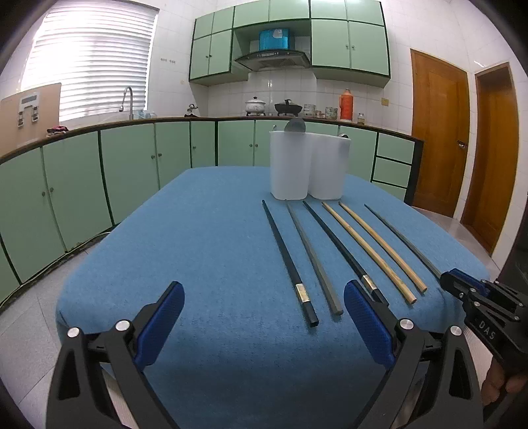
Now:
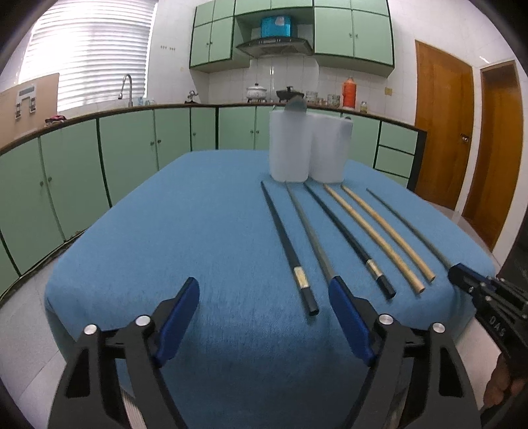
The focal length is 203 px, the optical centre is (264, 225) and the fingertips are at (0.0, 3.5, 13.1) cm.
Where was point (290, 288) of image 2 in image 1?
[293, 303]
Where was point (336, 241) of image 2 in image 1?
[334, 258]
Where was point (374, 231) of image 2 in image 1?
[370, 247]
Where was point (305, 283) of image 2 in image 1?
[306, 298]
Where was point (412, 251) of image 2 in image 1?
[405, 265]
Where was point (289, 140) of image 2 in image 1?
[289, 160]
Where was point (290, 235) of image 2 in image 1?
[292, 254]
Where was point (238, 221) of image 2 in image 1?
[242, 240]
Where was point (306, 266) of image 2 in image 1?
[307, 282]
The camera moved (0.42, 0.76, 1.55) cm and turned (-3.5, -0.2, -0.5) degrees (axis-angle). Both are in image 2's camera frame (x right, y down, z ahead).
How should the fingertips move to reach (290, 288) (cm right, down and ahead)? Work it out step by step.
In image 1: (293, 303)
Lens distortion: small
Corrected for the turn = (293, 303) rotated by (3.5, 0.2, 0.5) degrees = (292, 289)
Parallax in x = 292 − 290 = 2 px, too small to triangulate
Estimated depth ≈ 13.9 cm
Right of the camera ≈ 1.9 cm
Down from the camera ≈ 4.5 cm
From the fingertips = (right, down, depth) − fingertips = (1.9, 4.5, 13.9) − (0.0, 3.5, 13.1) = (1.9, 1.0, 0.8) cm
Is that point where the fingertips would close? maybe
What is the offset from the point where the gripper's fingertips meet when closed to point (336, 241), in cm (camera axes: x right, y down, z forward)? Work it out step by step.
In image 1: (334, 258)
Lens distortion: small
Corrected for the turn = (334, 258) rotated by (3.5, 0.2, 0.5) degrees = (334, 246)
Parallax in y = 246 − 241 = 5 px, too small to triangulate
Estimated depth ≈ 19.2 cm
Right of the camera ≈ 7.1 cm
Down from the camera ≈ 1.6 cm
From the fingertips = (right, down, depth) − fingertips = (7.1, 1.6, 19.2) − (0.0, 3.5, 13.1) = (7.1, -1.9, 6.1) cm
Is that point where the fingertips would close? no
